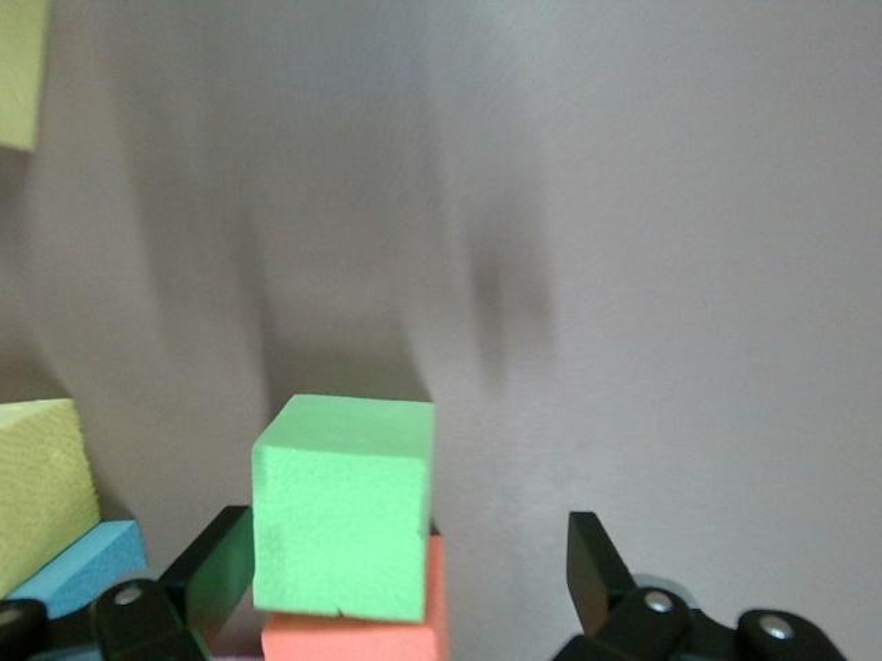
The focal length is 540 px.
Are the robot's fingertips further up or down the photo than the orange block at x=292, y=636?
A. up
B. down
A.
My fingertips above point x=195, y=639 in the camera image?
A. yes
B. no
A.
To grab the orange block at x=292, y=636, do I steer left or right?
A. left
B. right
A.
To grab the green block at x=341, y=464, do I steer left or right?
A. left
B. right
A.
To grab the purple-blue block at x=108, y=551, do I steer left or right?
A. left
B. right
A.
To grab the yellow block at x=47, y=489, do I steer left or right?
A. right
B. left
B.
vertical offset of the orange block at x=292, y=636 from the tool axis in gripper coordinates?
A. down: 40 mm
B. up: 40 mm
A.
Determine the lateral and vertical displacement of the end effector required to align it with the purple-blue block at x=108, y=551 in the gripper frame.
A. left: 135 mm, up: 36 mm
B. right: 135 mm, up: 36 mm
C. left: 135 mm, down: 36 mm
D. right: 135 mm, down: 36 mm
C.
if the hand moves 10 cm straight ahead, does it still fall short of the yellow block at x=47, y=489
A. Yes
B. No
B.
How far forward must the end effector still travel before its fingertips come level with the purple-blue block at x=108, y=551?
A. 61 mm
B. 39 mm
A.
